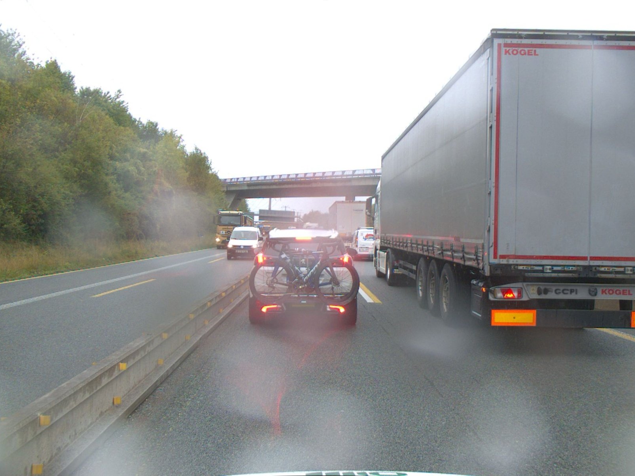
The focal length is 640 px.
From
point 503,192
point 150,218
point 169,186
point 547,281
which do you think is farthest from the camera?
point 169,186

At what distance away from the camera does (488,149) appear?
26.1 ft

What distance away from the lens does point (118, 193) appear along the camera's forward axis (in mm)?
42304

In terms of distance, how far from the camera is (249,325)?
10770mm

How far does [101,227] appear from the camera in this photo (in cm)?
3927

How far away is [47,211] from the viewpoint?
93.6 feet

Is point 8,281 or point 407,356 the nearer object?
point 407,356

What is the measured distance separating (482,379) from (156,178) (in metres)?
47.6

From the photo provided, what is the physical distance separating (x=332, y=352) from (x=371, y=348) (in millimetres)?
570

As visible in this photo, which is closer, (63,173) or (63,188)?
(63,188)

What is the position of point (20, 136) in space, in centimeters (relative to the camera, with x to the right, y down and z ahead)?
(-1516, -493, 3277)

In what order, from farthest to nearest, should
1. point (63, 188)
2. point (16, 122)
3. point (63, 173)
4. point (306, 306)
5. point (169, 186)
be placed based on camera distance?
point (169, 186)
point (63, 173)
point (16, 122)
point (63, 188)
point (306, 306)

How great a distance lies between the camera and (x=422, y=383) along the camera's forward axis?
22.4ft

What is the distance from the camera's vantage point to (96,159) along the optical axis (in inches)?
1450

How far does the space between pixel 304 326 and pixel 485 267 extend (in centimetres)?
287

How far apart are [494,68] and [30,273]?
60.4 ft

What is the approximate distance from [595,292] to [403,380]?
291cm

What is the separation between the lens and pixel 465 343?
818 cm

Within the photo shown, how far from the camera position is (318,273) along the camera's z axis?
32.3 ft

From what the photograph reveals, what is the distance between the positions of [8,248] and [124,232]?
18694 mm

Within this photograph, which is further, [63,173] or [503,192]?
[63,173]

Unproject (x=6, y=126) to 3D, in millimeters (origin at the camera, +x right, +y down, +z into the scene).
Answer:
(-15819, -5402, 32705)

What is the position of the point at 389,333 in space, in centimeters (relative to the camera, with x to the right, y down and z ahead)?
(110, 138, 974)
